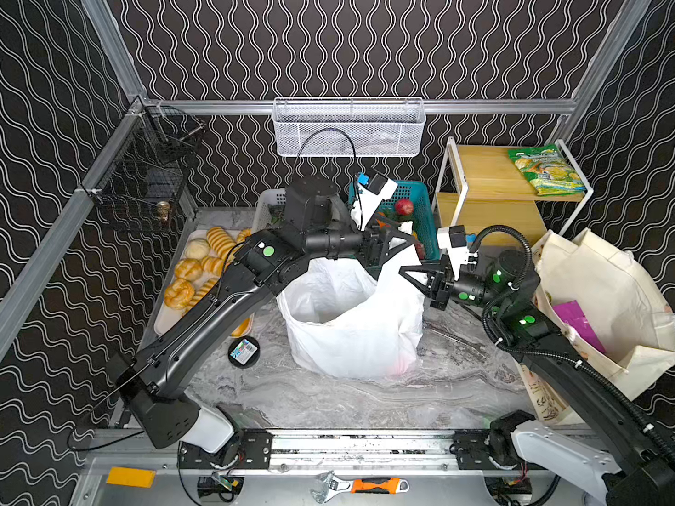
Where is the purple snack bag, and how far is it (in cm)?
(571, 312), 81.1 cm
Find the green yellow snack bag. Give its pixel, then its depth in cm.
(549, 173), 80.1 cm
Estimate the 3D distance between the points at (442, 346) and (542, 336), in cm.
40.2
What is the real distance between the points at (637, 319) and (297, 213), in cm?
75.7
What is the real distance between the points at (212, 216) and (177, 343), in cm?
86.3
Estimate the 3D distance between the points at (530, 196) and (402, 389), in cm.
55.9
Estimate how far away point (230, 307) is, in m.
0.436
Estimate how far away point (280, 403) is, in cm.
82.7
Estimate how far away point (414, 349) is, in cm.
82.2
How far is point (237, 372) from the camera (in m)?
0.870
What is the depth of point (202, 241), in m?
1.097
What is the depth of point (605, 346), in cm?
78.3
